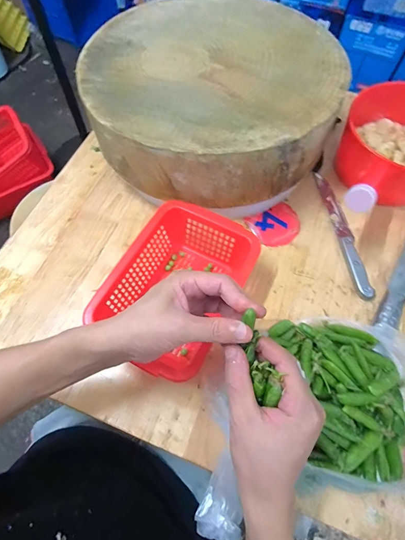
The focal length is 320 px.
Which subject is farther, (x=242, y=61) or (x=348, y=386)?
(x=242, y=61)

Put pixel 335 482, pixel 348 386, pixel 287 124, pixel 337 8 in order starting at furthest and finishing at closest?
1. pixel 337 8
2. pixel 287 124
3. pixel 348 386
4. pixel 335 482

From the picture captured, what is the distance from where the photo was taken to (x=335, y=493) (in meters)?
0.363

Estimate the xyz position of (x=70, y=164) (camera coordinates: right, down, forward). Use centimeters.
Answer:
(-25.7, -20.6, 61.3)

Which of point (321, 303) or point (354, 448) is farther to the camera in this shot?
point (321, 303)

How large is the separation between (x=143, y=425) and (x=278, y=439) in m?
0.212

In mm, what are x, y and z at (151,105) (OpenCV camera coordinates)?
(-74, -237, 459)

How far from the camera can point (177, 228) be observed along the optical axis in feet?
1.600

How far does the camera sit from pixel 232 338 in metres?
0.277

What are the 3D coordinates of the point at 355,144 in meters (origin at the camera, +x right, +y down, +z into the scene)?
(0.261, -0.214, 0.548)

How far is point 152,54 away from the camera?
0.511m

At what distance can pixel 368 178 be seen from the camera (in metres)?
0.554

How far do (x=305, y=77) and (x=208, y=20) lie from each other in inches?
8.57

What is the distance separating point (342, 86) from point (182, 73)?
0.242m

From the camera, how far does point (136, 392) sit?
0.429m

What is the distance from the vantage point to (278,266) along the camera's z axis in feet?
1.663

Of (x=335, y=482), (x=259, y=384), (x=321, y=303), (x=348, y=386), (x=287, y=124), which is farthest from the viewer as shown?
(x=321, y=303)

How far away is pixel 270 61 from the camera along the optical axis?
515 mm

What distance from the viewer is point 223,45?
533 millimetres

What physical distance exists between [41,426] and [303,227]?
58.7 cm

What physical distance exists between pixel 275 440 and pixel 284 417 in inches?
0.74

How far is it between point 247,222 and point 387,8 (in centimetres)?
101.7

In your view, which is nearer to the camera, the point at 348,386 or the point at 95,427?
the point at 348,386
